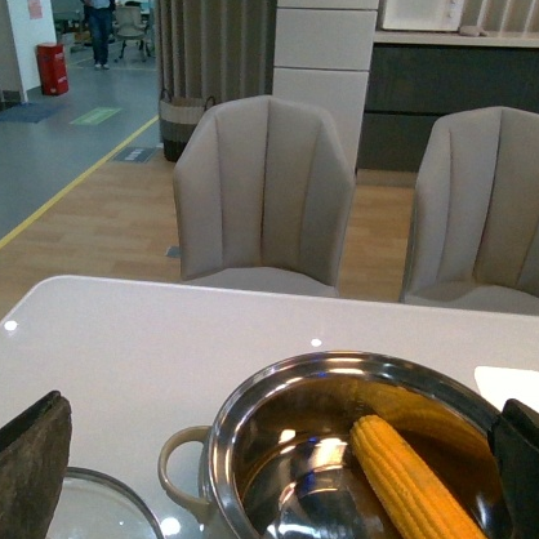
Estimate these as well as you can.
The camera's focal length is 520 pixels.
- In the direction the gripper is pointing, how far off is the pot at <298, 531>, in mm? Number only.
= 194
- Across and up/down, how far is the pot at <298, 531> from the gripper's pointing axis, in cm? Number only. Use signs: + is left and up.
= [-4.6, -30.3]
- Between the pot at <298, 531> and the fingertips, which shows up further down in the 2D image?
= the pot at <298, 531>
